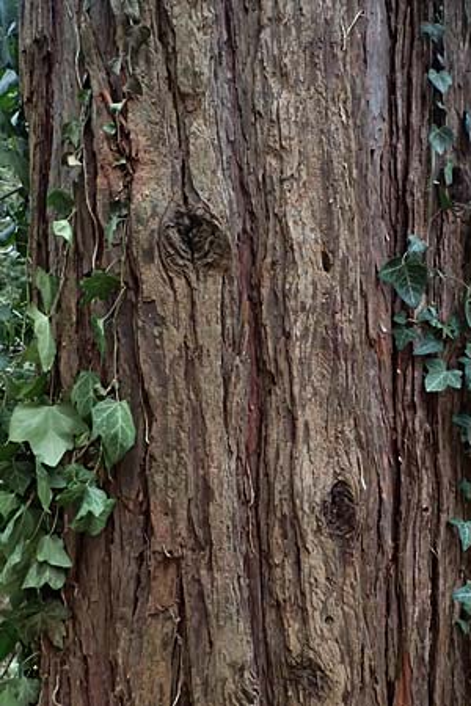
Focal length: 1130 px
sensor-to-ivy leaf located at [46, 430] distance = 105.4 centimetres
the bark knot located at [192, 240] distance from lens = 103.1 centimetres
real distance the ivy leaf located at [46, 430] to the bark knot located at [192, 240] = 22.4 centimetres
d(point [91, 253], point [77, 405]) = 14.6 centimetres
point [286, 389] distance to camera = 103.1 centimetres
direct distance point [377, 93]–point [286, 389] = 30.0 centimetres
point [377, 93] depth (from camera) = 108.0 centimetres
